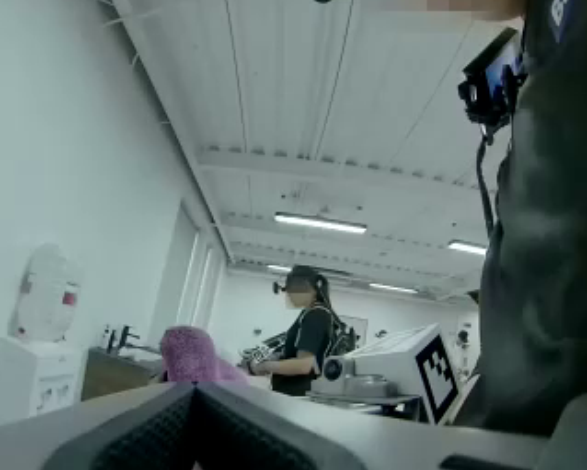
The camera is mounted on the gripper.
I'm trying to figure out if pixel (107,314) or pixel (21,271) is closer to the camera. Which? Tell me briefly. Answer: Should be pixel (21,271).
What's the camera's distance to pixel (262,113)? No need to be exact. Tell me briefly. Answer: 9 feet, roughly.
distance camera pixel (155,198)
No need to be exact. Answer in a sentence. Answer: It's 8 feet away.
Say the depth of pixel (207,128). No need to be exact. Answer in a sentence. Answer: Pixel (207,128) sits about 9 feet away.
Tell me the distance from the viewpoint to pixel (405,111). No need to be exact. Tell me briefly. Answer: Maybe 8 feet.
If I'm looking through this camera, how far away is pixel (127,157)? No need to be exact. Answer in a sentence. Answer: It's about 6 feet away.
